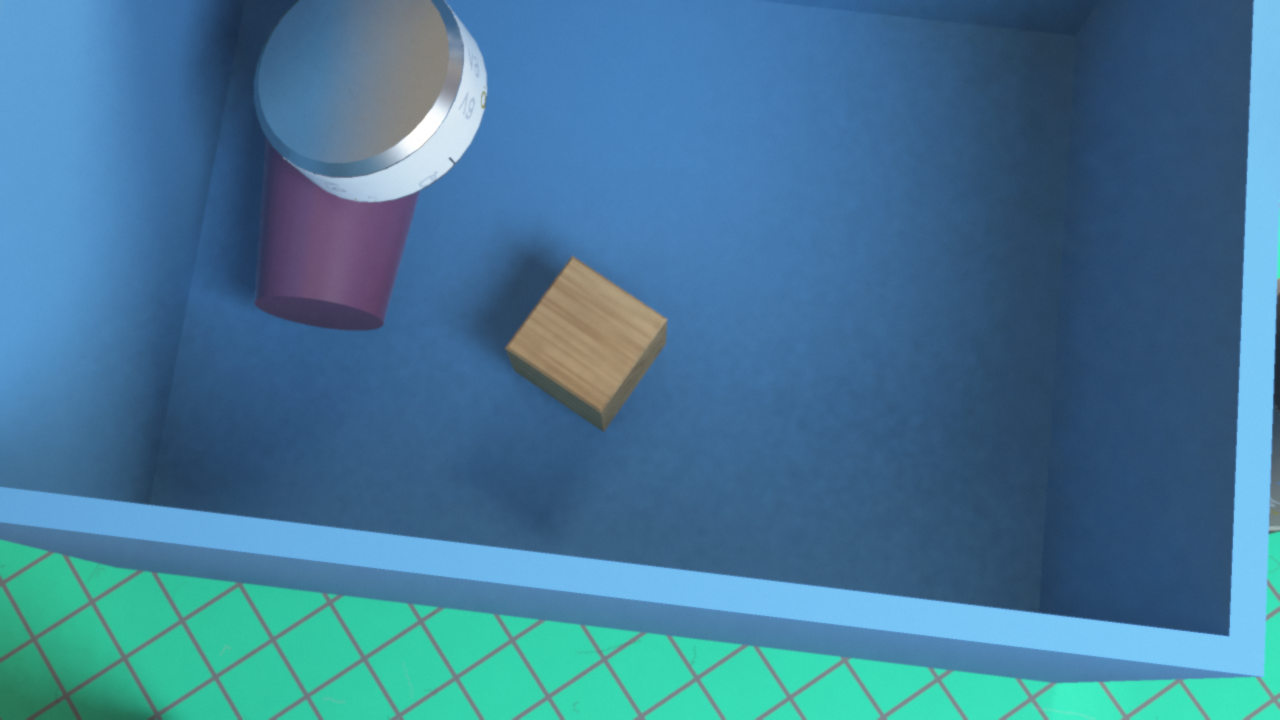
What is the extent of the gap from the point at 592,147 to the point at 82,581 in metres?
0.290

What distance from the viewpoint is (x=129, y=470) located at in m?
0.626

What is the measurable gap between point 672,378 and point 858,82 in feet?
0.529

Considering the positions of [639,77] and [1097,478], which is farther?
[639,77]

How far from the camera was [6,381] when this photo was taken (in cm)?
50.3

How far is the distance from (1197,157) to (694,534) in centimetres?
25.9

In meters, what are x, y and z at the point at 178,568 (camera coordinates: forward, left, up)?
(0.587, 0.177, -0.080)

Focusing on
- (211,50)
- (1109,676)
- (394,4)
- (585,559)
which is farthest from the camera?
(211,50)

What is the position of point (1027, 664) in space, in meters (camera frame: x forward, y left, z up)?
(0.516, -0.131, -0.103)

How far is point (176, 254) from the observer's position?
652 millimetres

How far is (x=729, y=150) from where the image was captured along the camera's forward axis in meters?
0.688

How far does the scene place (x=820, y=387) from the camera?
664 millimetres

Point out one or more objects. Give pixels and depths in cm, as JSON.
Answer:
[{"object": "block", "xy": [587, 343], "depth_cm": 62.0}]

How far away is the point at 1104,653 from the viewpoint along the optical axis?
42.7 centimetres

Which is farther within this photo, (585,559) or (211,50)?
(211,50)

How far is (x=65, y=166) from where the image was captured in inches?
20.83

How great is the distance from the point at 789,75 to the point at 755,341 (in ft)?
0.411

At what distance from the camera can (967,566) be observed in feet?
2.125
